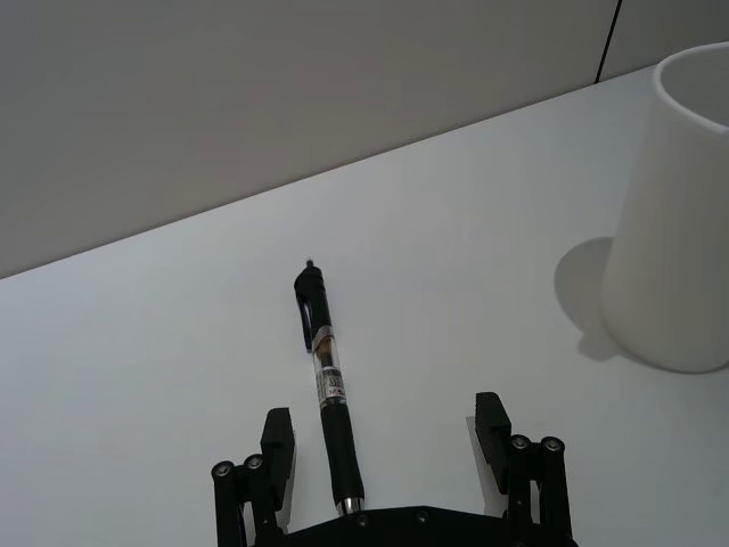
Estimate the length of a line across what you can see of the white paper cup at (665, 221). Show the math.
Actual size: about 12.6 cm
Edges: (665, 59), (665, 367)
Size in pixels = 367 - 59 = 308 px
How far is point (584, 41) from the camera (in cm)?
36.8
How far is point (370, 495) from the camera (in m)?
0.17
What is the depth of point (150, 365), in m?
0.22
